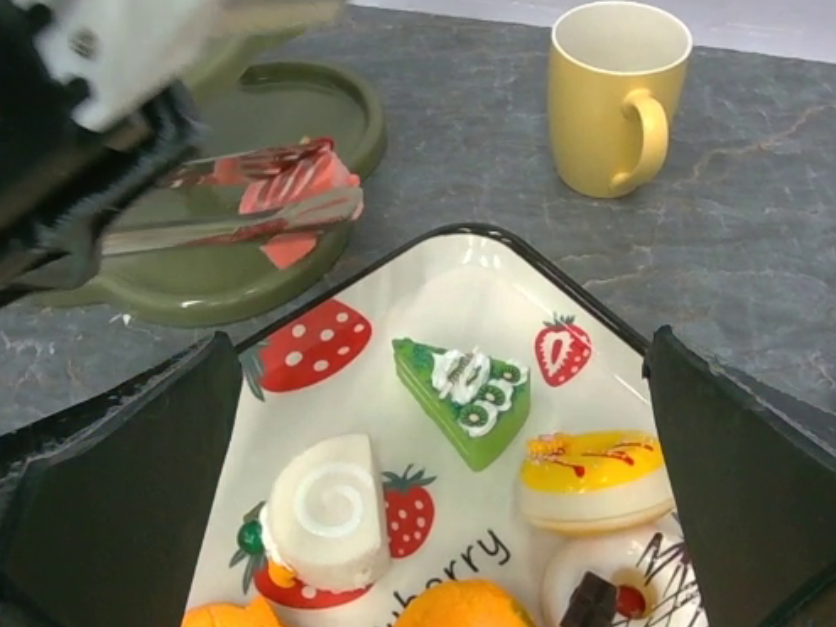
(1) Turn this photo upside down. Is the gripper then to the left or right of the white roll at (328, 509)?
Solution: left
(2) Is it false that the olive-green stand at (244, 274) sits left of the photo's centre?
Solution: no
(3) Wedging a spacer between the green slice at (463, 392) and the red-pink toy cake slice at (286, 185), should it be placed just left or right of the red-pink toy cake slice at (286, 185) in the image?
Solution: right
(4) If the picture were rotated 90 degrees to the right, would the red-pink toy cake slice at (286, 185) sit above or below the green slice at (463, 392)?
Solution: above
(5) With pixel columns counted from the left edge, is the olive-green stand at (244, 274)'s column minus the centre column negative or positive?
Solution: negative
